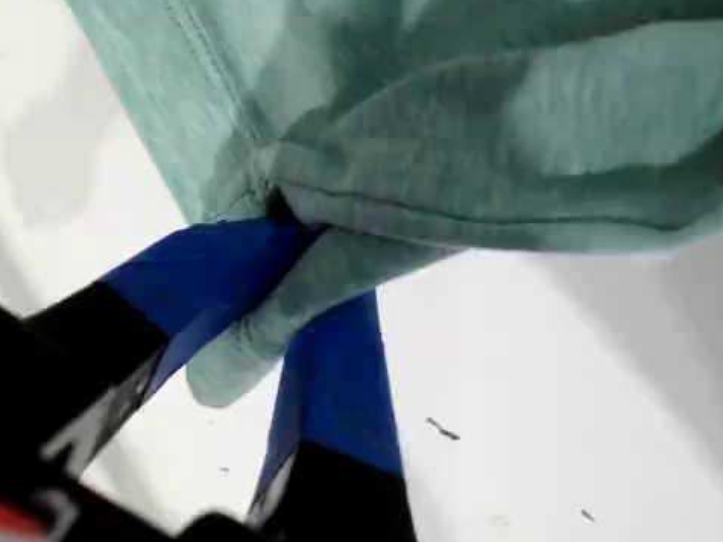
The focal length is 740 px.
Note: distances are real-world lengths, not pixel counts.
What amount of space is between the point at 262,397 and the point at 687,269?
16.1cm

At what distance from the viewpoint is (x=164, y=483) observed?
347 mm

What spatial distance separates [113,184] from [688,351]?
19.6 centimetres

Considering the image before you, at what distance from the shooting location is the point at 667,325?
0.593ft

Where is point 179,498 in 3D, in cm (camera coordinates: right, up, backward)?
(-8.6, -10.8, -34.6)

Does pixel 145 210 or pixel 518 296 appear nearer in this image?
pixel 518 296

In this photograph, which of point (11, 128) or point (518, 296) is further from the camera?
point (11, 128)

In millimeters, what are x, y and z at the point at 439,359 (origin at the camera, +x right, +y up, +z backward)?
(23, -26, -225)

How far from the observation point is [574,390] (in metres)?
0.204

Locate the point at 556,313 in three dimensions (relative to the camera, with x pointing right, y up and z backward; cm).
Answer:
(5.0, -1.1, -19.6)

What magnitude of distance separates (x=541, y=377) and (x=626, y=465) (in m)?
0.031

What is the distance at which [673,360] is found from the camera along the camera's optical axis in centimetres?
18.4

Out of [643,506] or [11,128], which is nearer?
[643,506]

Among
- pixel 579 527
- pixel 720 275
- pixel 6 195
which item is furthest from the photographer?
pixel 6 195

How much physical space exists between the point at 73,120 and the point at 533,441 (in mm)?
191

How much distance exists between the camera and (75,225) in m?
0.293

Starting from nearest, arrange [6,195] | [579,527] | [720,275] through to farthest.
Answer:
1. [720,275]
2. [579,527]
3. [6,195]

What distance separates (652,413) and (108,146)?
194mm

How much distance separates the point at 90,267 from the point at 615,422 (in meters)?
0.209

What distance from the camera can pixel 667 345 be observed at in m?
0.183

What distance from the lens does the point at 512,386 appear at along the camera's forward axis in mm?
214

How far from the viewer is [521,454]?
0.224 meters

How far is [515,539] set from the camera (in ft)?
0.791
